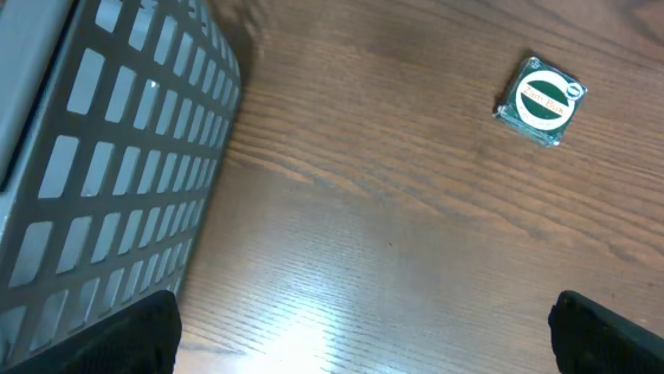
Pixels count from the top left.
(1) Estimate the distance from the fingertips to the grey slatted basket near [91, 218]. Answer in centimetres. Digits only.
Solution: 16.1
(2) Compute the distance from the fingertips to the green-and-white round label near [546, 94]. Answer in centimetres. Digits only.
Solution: 33.4
